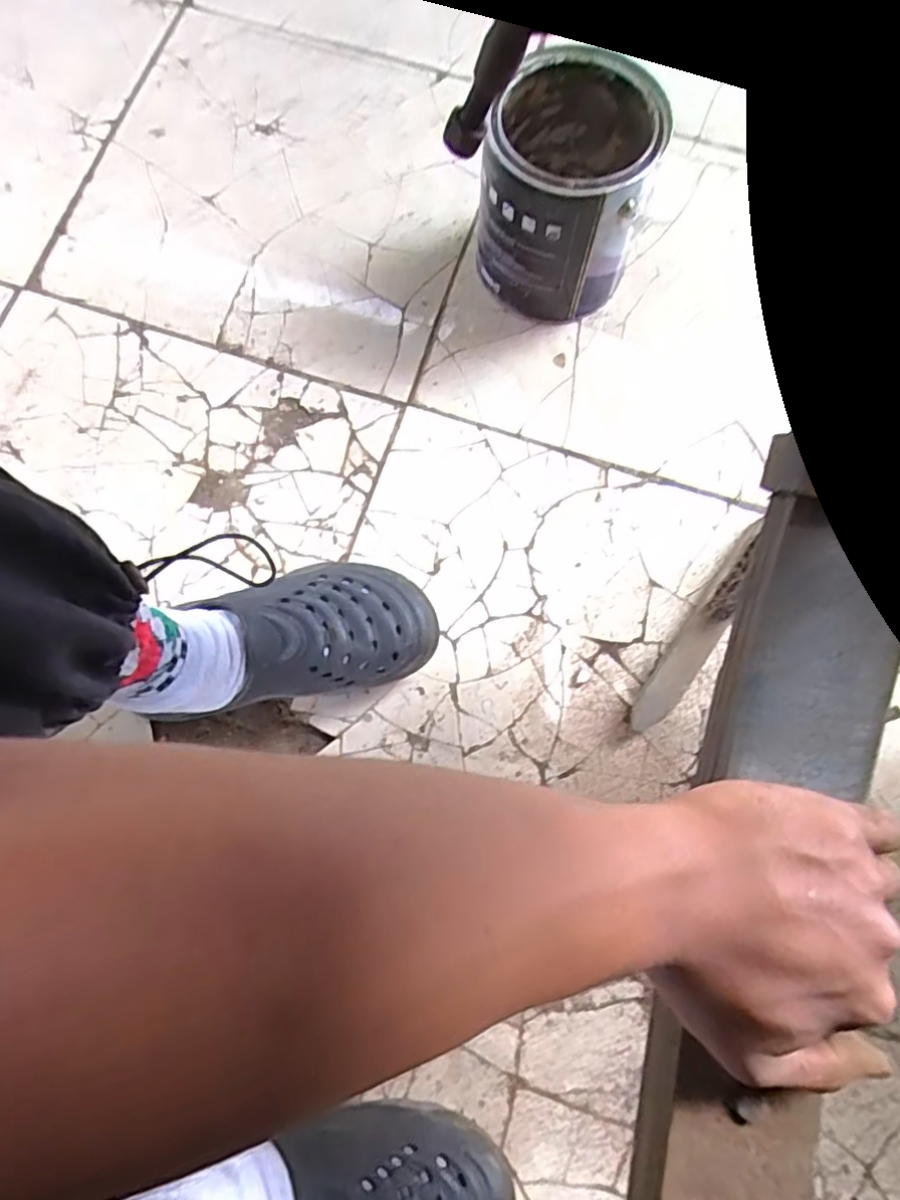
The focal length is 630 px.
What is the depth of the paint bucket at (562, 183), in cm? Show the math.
Edge pixels: (607, 49), (515, 311)
Actual size ≈ 25.2 cm
Apparent size = √((607 - 515)² + (311 - 49)²) = 278 px
Depth = focal length · actual size / apparent size = 630 · 25.2 / 278 = 57.1 cm
